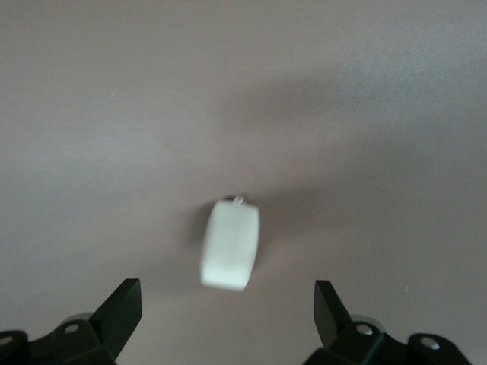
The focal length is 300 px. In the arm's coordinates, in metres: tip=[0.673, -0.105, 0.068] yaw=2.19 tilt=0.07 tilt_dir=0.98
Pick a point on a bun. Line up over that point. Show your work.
Bun: pixel (230, 244)
Going straight down, the gripper lands at: (229, 264)
Error right in the picture ≈ 0.001 m
Error up in the picture ≈ 0.014 m
Picture right, in the arm's axes = (cos(yaw), sin(yaw)) = (cos(2.19), sin(2.19)) = (-0.580, 0.814)
Picture up, in the arm's axes = (-sin(yaw), cos(yaw)) = (-0.814, -0.580)
Move = error right · picture right + error up · picture up = 0.001 · (-0.580, 0.814) + 0.014 · (-0.814, -0.580) = (-0.012, -0.007) m
New position = tip + move = (0.673, -0.105) + (-0.012, -0.007) = (0.661, -0.112) m
Length of the move = √((-0.012)² + (-0.007)²) = 0.014 m
Lined up already (within 0.02 m)? 0.014 < 0.02, so yes
